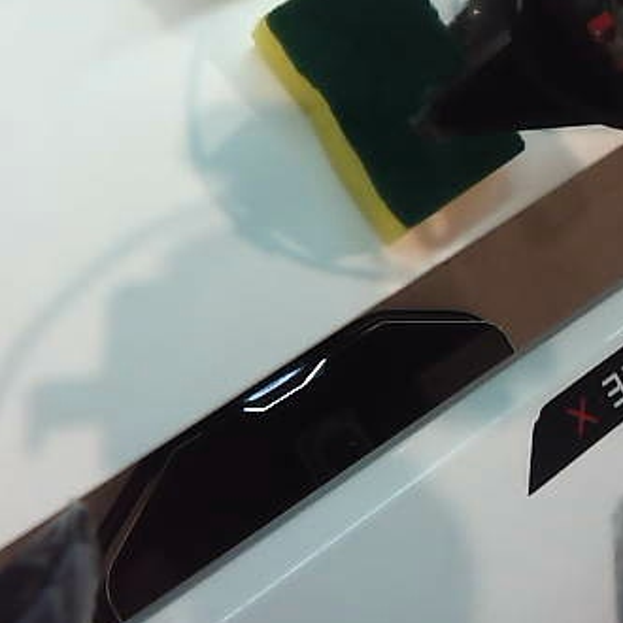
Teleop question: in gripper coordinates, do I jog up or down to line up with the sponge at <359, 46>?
Down
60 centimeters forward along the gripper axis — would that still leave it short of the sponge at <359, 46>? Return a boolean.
False
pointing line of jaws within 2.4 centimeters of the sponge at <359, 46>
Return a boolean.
False
